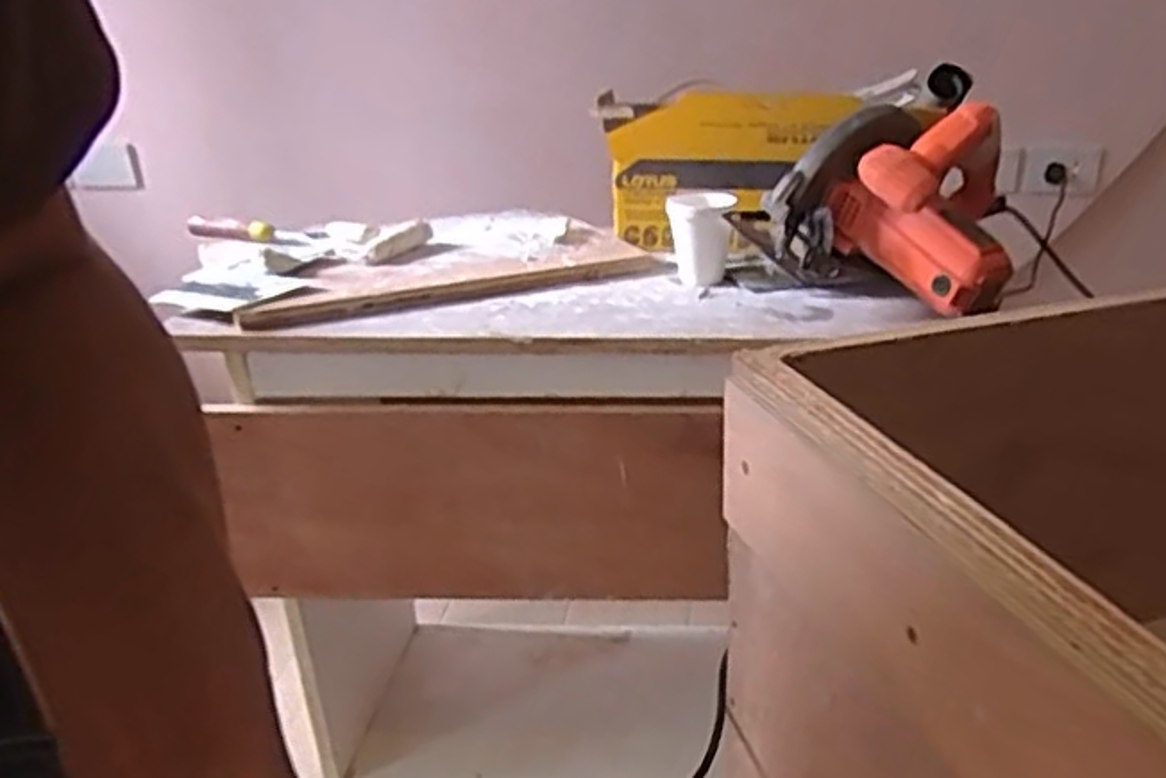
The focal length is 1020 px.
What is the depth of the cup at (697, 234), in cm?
115.1
